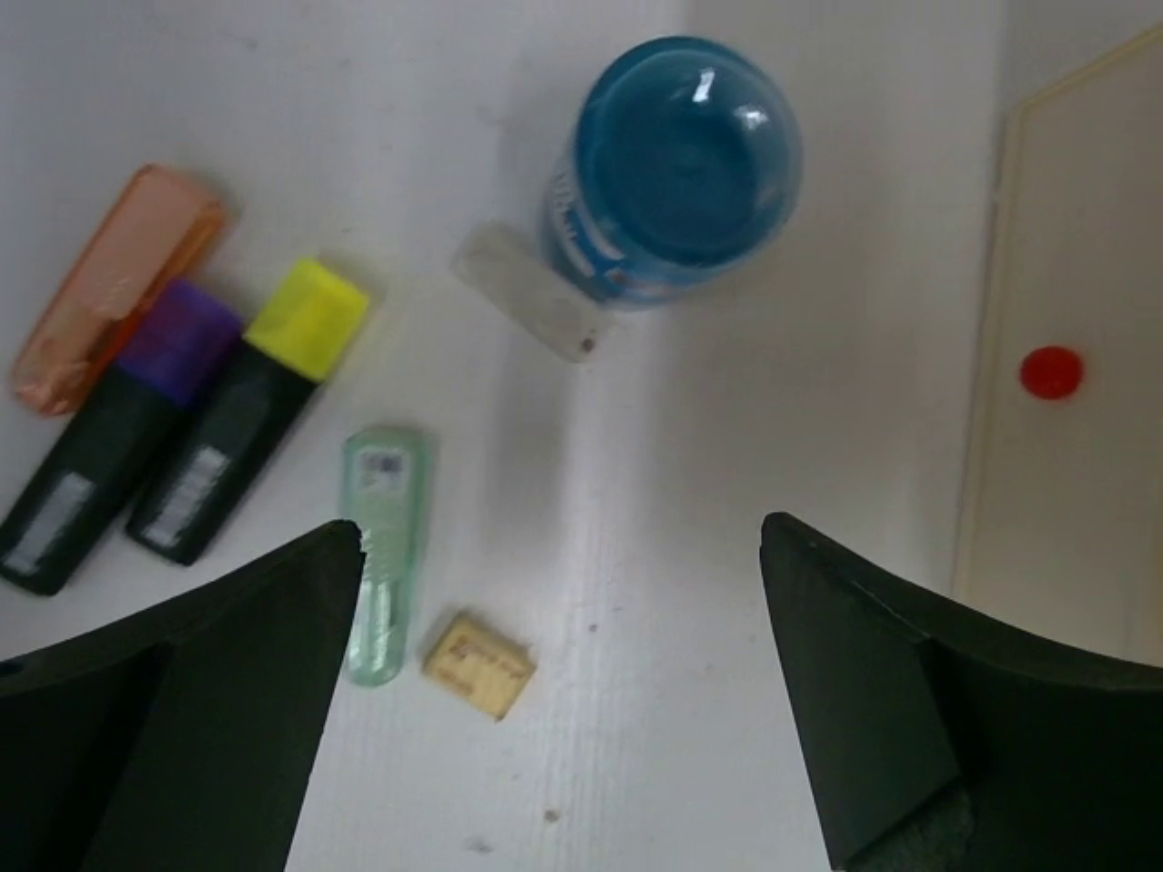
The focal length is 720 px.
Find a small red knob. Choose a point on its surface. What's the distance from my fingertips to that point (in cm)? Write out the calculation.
Where the fingertips would meet: at (560, 534), depth ≈ 14.9 cm
Small red knob: at (1051, 371), depth ≈ 24.9 cm
Forward = object depth − fingertip depth = 24.9 − 14.9 = 10.0 cm
Right of the fingertips ≈ 16.8 cm
Down from the fingertips ≈ -4.4 cm
Total distance = √(forward² + right² + down²) = √(10.0² + 16.8² + (-4.4)²) = 20.0 cm
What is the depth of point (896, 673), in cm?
8.5
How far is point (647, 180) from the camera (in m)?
0.19
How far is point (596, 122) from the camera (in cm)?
18.8
